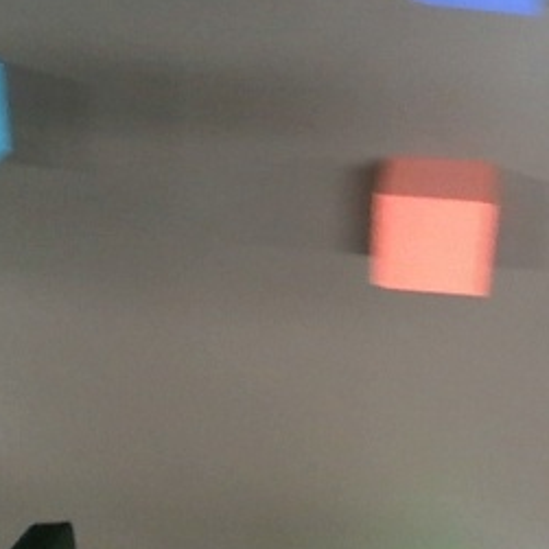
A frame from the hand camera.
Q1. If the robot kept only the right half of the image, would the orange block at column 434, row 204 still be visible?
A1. yes

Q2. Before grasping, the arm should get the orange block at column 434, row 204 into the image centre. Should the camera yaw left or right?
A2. right

